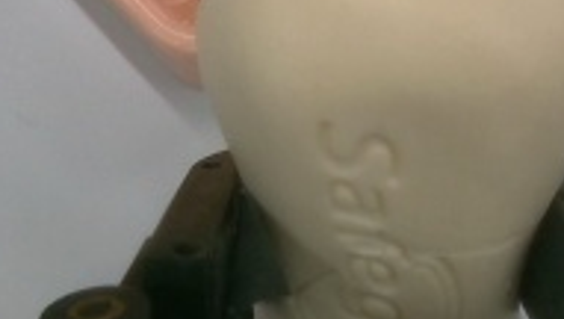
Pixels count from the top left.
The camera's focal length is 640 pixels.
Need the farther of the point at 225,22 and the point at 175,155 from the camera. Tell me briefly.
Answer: The point at 175,155, by depth.
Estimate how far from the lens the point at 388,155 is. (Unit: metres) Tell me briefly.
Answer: I'd estimate 0.076 m.
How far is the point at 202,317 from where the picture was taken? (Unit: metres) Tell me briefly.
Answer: Maybe 0.073 m.
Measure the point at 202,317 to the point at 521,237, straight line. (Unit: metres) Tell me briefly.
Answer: Around 0.043 m, point to point.
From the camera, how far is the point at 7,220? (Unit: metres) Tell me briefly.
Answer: I'd estimate 0.197 m.
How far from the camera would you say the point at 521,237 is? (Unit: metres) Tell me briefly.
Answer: About 0.084 m.
